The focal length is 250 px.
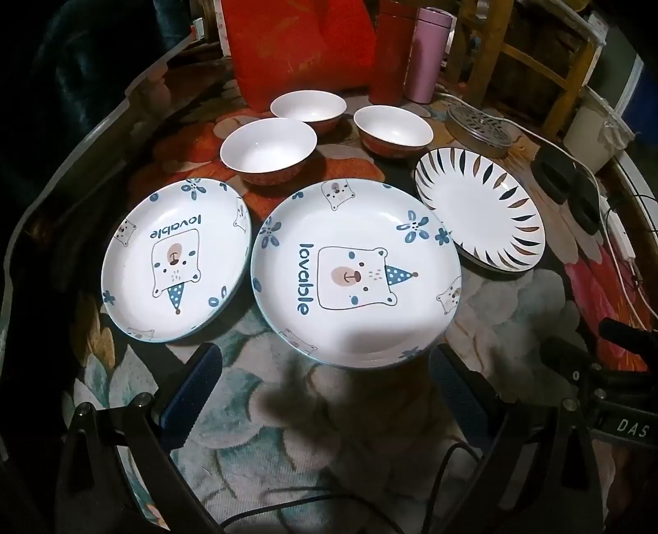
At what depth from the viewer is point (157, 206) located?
248 millimetres

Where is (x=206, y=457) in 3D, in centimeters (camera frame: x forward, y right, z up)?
(16.1, -10.7, -16.2)

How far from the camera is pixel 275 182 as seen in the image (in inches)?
10.38

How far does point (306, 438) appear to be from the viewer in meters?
0.18

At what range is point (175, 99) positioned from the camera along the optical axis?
0.40 meters

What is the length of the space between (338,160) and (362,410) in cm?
29.5

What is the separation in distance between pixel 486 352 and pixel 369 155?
287mm

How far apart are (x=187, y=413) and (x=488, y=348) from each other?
0.842 feet

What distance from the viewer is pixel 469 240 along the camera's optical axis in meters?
0.26

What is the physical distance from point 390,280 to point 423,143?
199mm

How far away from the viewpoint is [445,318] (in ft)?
0.62

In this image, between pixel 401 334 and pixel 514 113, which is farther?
pixel 514 113

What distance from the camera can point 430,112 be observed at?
0.40 meters

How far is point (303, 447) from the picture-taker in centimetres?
17.3

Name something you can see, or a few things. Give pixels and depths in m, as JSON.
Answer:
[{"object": "large bear plate", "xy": [356, 273], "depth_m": 0.235}, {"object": "small bear plate", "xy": [177, 263], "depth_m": 0.234}]

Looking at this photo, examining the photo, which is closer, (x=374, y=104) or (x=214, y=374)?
(x=214, y=374)

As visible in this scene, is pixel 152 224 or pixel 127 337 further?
pixel 152 224

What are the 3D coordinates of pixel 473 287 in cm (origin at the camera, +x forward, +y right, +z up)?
(24.0, 15.6, -1.5)
